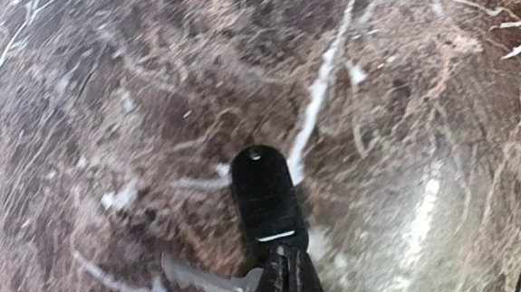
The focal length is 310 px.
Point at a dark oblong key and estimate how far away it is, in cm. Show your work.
Pixel: (270, 212)
Edges: (238, 209), (294, 193)
Size in the image = √((294 - 238)² + (209 - 193)²) = 58 px
Real size ≈ 2.1 cm
Distance from the camera = focal length × real size / size in the image = 310 × 2.1 / 58 = 11.2 cm
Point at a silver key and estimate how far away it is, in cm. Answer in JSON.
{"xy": [234, 291], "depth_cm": 9.7}
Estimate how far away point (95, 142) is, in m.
0.128
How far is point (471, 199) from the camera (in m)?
0.106
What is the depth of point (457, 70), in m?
0.132
